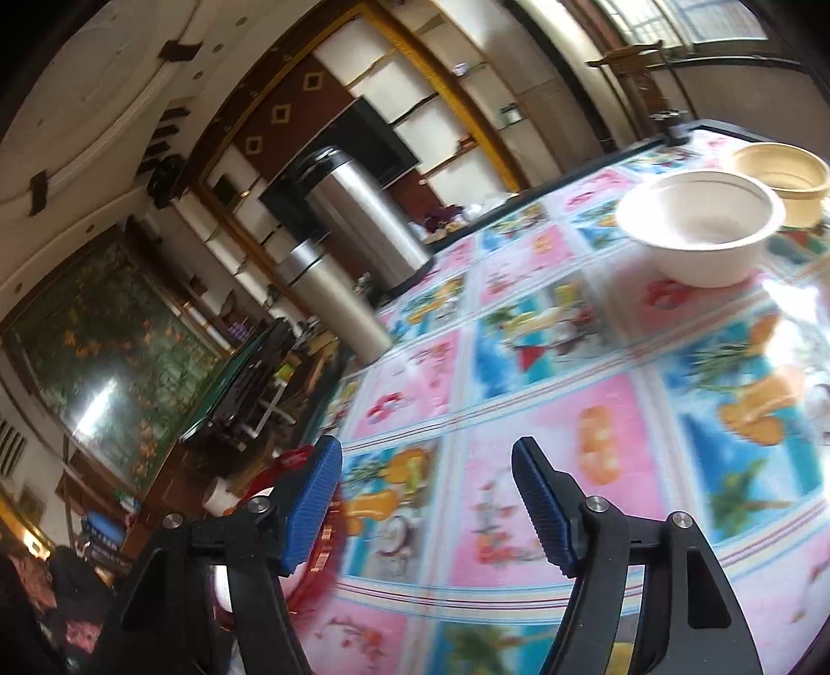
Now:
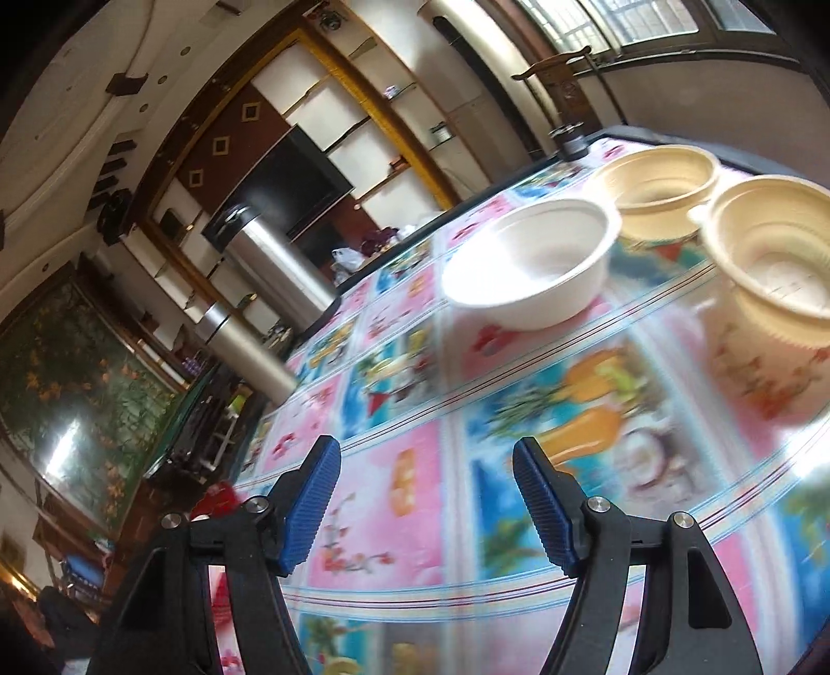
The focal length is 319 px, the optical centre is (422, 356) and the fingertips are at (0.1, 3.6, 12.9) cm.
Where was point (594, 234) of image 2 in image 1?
[753, 207]
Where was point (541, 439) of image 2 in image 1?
[745, 391]
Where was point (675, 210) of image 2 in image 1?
[806, 200]
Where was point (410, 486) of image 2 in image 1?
[609, 448]
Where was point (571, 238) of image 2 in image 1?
[724, 210]
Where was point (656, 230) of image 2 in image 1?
[790, 216]
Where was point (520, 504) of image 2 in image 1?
[742, 456]
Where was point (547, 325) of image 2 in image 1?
[719, 285]
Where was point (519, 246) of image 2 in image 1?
[674, 210]
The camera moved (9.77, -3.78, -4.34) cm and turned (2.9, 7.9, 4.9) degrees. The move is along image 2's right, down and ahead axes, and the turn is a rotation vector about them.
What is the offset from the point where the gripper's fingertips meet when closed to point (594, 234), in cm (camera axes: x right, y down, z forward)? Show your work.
Same point in image 1: (753, 207)
Lens distortion: too large to triangulate
Depth by eye: about 21.0 cm
Right of the camera: about 13.5 cm
Down from the camera: about -9.6 cm
From the fingertips = (right, down, depth) - fingertips = (13.5, -9.6, 21.0) - (0.1, 3.6, 12.9) = (13.4, -13.2, 8.1) cm
Between the fingers? no
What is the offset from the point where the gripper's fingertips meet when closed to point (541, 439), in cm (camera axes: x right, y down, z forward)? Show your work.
Same point in image 1: (745, 391)
Lens distortion: too large to triangulate
Depth by eye: about 17.4 cm
Right of the camera: about 7.0 cm
Down from the camera: about 4.8 cm
From the fingertips = (right, down, depth) - fingertips = (7.0, 4.8, 17.4) - (0.1, 3.6, 12.9) = (6.9, 1.2, 4.5) cm
Between the fingers? no
